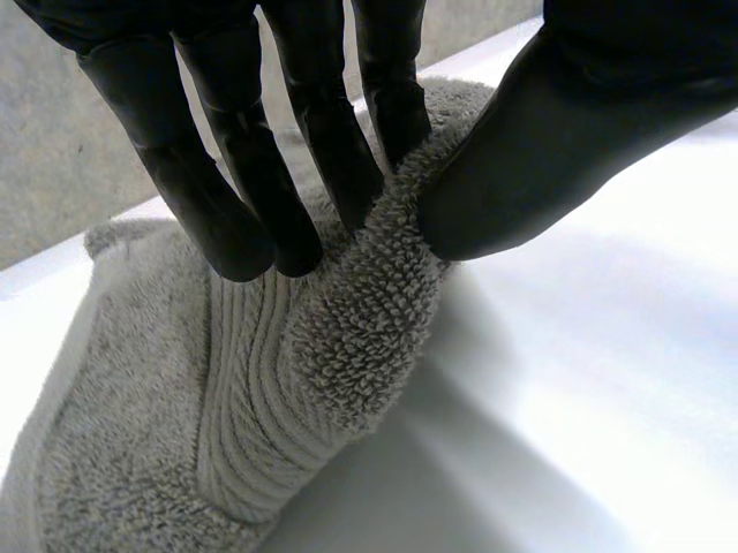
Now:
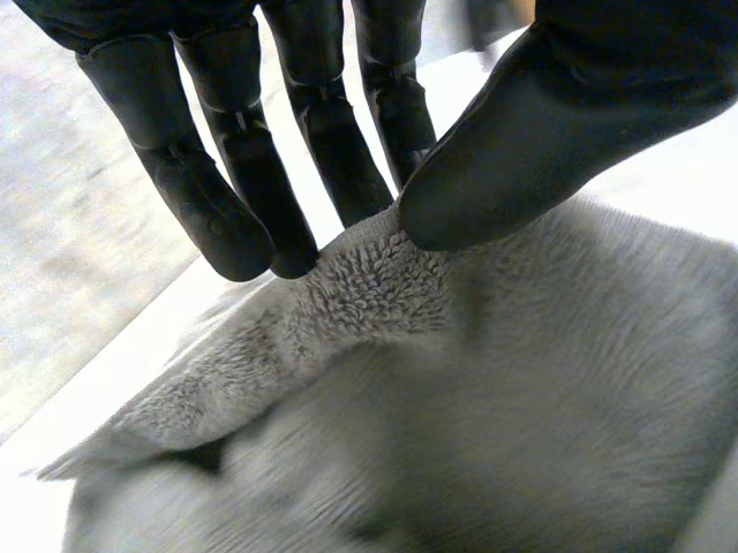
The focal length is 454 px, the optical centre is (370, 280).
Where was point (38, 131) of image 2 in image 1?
out of view
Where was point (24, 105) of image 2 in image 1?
out of view
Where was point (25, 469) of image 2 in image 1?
hidden
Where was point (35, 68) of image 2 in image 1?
out of view
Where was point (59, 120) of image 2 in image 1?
out of view
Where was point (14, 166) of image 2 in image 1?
out of view
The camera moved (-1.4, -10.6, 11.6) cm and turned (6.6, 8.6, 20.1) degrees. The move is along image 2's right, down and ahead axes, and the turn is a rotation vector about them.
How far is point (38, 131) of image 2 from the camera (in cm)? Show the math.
Match in image 1: out of view, so can't triangulate
Depth by eye ≈ 52.8 cm
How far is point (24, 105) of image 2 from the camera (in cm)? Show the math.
Match in image 1: out of view, so can't triangulate
Depth by eye ≈ 51.8 cm
